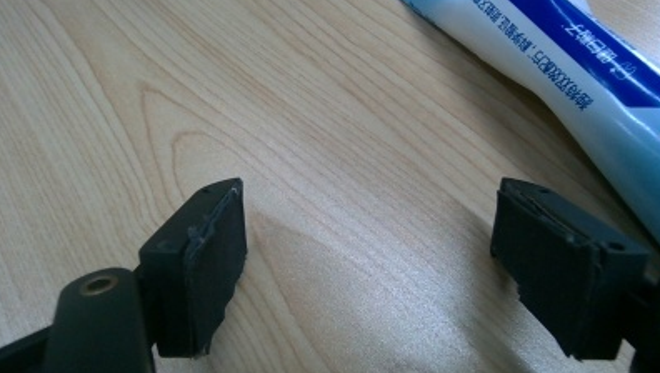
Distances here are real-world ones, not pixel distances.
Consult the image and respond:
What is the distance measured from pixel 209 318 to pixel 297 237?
42 mm

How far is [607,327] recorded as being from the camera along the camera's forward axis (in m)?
0.062

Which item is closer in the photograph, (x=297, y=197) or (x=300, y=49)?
(x=297, y=197)

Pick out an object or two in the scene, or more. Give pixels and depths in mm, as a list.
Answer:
- tube (585, 64): 93 mm

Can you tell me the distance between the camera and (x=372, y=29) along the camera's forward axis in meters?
0.151

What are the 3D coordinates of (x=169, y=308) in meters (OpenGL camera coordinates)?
(-0.028, -0.021, -0.063)

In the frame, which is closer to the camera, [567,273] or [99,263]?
[567,273]

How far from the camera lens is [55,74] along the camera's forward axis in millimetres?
144

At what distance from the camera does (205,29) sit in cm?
15.4

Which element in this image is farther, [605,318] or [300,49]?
[300,49]

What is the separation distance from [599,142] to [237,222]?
0.095 metres

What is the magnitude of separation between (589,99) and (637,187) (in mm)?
25

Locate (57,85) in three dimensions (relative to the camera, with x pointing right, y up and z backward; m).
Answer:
(-0.106, 0.039, -0.141)

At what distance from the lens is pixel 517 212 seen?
0.078m

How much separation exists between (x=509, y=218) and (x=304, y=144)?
6.9 cm

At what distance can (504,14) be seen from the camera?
0.366ft

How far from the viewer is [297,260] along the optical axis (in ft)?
0.344

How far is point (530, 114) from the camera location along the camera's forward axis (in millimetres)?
128
